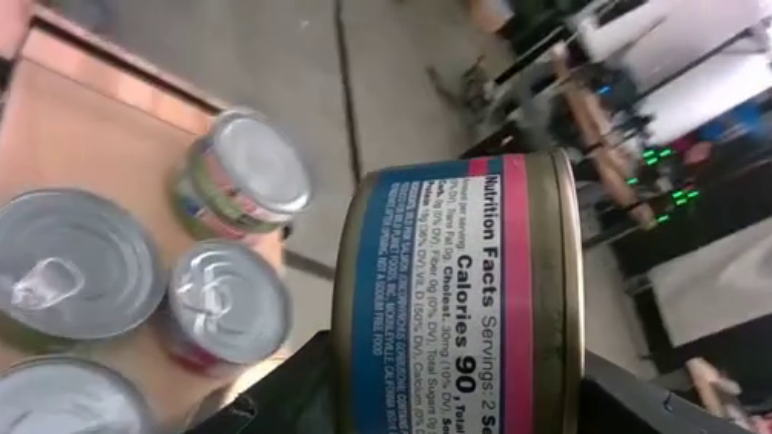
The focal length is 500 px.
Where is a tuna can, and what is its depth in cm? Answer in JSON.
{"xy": [459, 330], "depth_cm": 8.5}
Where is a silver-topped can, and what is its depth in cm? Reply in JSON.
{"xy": [247, 174], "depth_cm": 32.5}
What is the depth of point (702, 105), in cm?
378.3
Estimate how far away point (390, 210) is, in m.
0.098
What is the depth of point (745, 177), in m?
4.312
